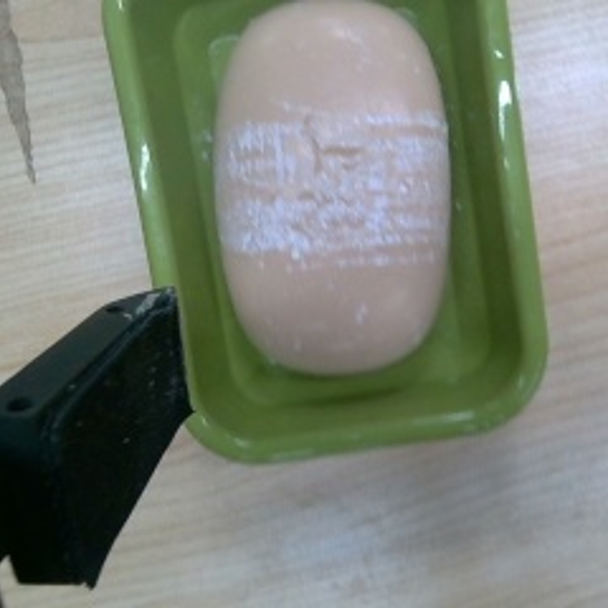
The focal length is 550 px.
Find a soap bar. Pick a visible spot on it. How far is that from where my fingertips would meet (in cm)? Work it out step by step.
Where the fingertips would meet: pixel (424, 314), depth: about 11.2 cm
Soap bar: pixel (333, 145), depth: about 12.6 cm
Forward = object depth - fingertip depth = 12.6 - 11.2 = 1.4 cm
Right of the fingertips: about -1.9 cm
Down from the fingertips: about -3.8 cm
Total distance = sqrt(forward^2 + right^2 + down^2) = sqrt(1.4^2 + (-1.9)^2 + (-3.8)^2) = 4.5 cm
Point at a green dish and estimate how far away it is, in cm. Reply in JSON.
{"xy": [274, 414], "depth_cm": 15.3}
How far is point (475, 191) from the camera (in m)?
0.15
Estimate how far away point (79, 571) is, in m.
0.07
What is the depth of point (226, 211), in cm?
13.2
